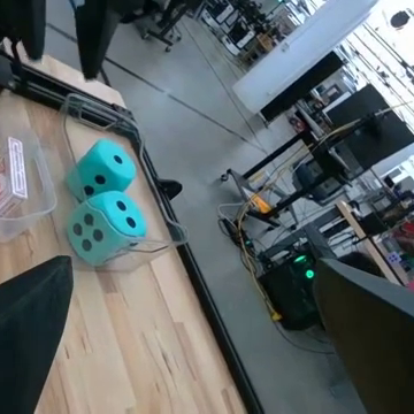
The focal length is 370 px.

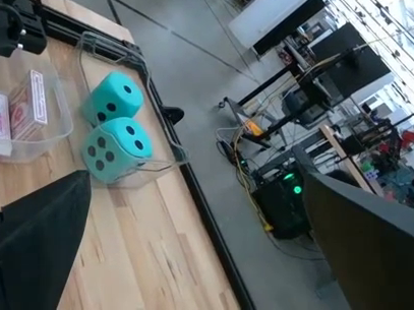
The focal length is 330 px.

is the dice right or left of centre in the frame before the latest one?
Left.
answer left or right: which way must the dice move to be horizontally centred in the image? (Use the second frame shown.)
Right.
